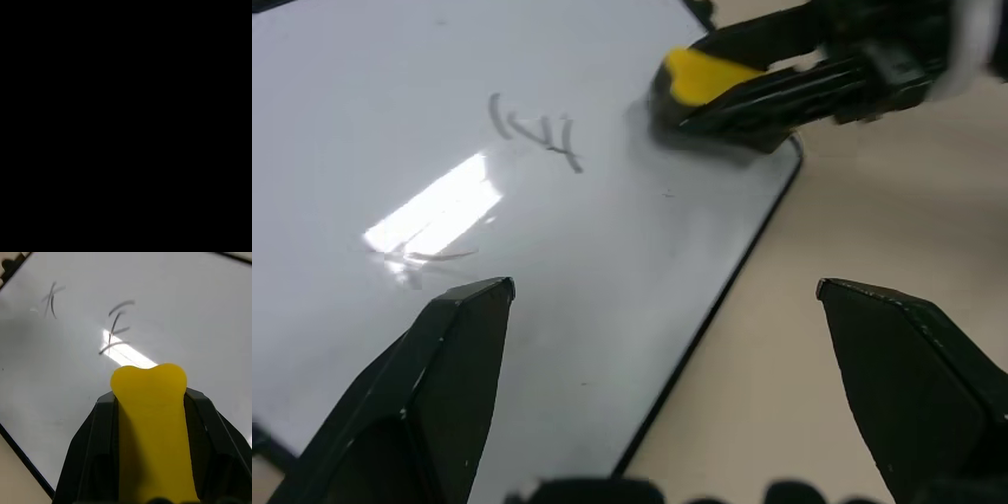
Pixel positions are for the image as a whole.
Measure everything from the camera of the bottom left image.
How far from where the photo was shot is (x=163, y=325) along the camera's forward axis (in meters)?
0.17

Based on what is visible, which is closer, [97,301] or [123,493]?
[123,493]

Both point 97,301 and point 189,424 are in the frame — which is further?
point 97,301

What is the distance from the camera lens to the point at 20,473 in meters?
0.15

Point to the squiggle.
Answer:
[115,328]

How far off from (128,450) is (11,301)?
209 mm

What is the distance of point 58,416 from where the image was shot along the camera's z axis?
165mm

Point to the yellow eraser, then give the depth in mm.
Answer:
(148,409), 86 mm

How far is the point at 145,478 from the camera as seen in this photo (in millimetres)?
77

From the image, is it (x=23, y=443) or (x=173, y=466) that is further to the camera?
(x=23, y=443)

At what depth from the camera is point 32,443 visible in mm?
163

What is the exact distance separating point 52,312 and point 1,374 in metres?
0.07

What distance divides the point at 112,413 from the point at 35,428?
0.12 meters

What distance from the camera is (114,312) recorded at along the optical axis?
0.590 ft

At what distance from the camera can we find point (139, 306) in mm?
177

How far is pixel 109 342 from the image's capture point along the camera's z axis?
17.3 cm

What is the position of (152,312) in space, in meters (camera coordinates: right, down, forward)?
(0.022, -0.055, 0.173)

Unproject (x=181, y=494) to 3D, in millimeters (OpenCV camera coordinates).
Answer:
(20, 42, 74)
